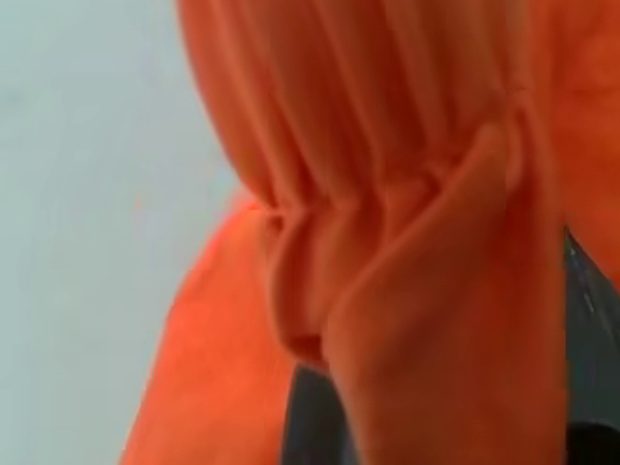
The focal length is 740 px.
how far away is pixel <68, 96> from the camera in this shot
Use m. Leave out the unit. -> 0.321
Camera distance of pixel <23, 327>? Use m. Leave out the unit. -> 0.294
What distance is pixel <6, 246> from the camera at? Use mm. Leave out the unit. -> 310
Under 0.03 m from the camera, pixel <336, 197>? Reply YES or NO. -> NO
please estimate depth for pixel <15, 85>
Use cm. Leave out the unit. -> 33.5
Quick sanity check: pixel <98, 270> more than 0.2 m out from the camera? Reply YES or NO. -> YES
